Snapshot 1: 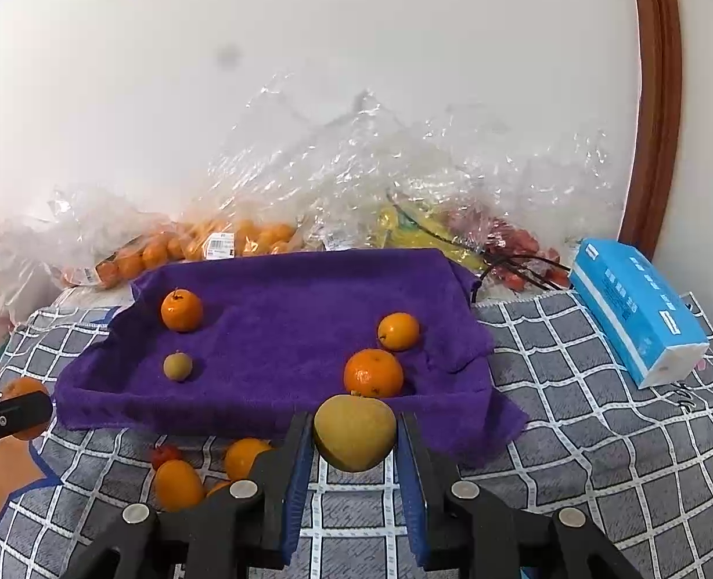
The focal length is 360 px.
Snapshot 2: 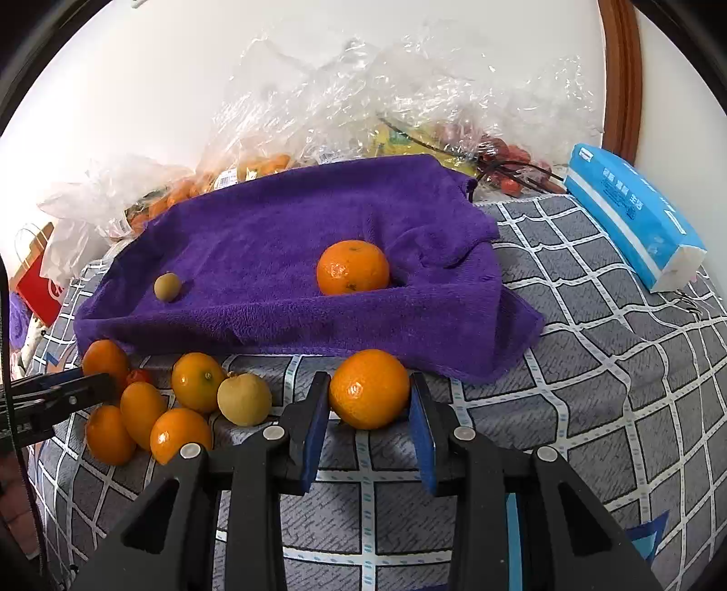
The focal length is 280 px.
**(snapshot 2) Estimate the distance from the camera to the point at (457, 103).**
0.234 meters

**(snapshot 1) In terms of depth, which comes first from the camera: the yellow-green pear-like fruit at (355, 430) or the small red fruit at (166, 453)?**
the yellow-green pear-like fruit

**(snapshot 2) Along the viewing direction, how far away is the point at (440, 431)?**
0.073 meters

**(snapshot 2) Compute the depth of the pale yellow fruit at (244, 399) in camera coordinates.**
0.117 meters

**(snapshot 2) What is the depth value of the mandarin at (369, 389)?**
0.102 meters

